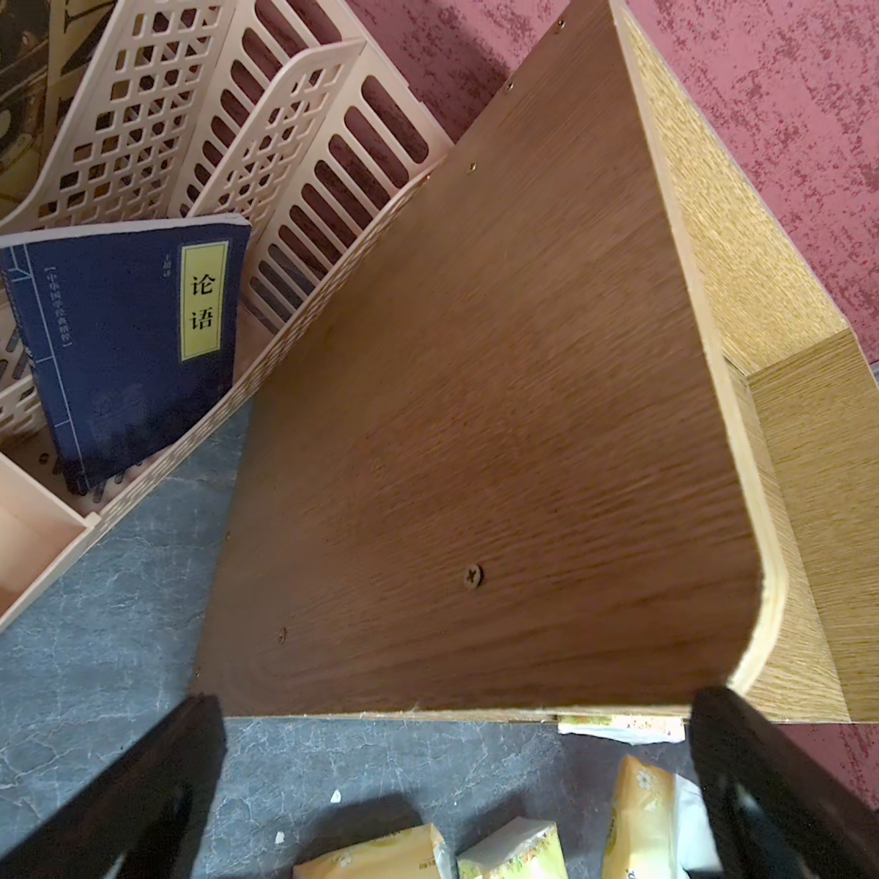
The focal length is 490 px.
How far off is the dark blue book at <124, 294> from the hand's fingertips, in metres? 0.312 m.
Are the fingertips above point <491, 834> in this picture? Yes.
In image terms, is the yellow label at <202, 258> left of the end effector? Yes.
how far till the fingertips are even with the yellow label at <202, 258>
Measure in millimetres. 271 mm.
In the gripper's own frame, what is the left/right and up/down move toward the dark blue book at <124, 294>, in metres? Left by 0.200 m / up by 0.025 m.
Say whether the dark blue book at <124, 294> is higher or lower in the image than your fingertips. Higher.
